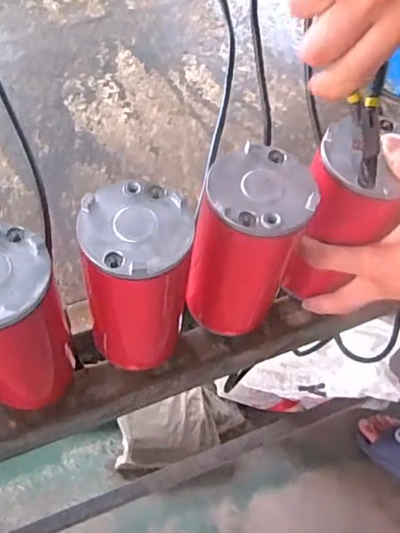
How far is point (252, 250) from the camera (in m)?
0.390
